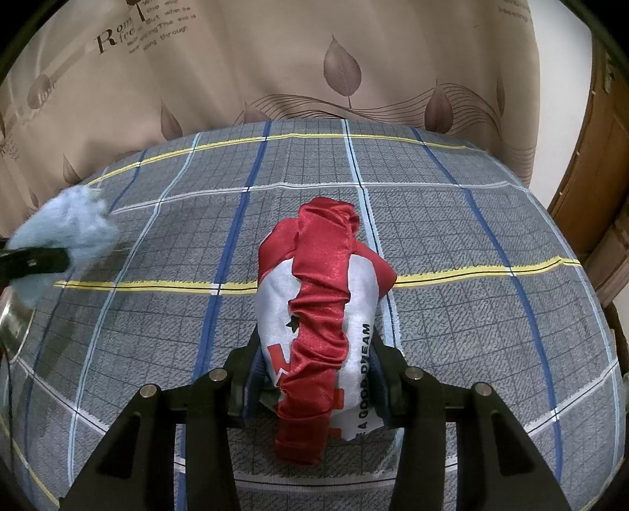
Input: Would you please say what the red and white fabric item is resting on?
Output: The red and white fabric item is on the grey checked cloth.
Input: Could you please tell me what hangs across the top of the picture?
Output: It is a beige curtain with a leaf pattern and some printed writing.
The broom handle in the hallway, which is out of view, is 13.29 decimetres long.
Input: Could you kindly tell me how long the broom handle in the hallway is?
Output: 13.29 decimetres
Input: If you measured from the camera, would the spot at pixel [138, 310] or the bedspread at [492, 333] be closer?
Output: bedspread at [492, 333]
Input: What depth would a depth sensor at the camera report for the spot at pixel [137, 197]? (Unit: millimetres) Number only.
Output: 232
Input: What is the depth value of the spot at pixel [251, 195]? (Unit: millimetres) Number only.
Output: 203
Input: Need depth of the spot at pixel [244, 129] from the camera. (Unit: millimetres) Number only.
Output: 283
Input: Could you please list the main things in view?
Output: Folded garment, checked cloth, curtain, fluffy blue item, gripper, wooden furniture or door
